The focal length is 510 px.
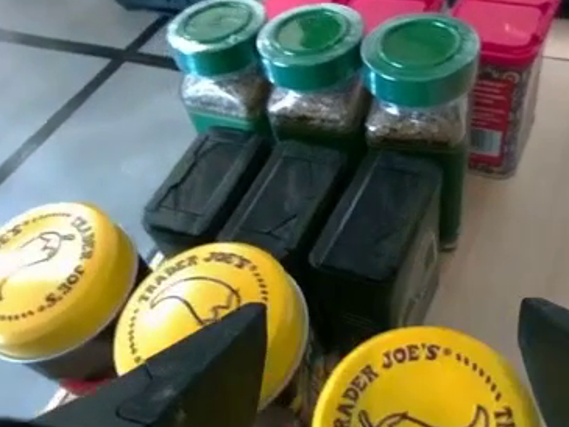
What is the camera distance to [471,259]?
0.810 feet

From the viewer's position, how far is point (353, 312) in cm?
17.6

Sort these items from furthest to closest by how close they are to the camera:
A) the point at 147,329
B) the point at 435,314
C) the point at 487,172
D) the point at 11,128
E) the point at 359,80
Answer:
the point at 11,128 → the point at 487,172 → the point at 435,314 → the point at 359,80 → the point at 147,329

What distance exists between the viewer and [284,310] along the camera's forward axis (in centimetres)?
12.8

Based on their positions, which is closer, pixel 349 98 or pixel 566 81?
pixel 349 98

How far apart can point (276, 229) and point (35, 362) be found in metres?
0.08

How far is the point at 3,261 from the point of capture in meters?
0.16

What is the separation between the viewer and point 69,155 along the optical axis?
193.6cm

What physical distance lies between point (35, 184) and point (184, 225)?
6.089ft

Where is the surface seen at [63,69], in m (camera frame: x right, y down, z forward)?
(-0.964, -0.633, 2.386)

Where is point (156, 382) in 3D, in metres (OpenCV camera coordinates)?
(-0.017, 0.023, 0.070)

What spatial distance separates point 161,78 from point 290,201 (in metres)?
2.08

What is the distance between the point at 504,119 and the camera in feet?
0.80

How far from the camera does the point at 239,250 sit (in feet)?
0.48

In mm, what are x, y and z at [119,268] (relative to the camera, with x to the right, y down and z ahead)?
(-48, 16, 155)

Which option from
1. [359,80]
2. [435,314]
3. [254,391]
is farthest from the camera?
[435,314]

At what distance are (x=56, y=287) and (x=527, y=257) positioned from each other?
206 millimetres

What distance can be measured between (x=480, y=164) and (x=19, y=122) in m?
2.26

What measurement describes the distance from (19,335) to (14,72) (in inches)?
105.35

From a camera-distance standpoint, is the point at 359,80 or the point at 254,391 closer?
the point at 254,391

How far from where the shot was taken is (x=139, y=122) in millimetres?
1971

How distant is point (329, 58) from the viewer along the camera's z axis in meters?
0.20

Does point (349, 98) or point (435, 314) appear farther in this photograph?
point (435, 314)
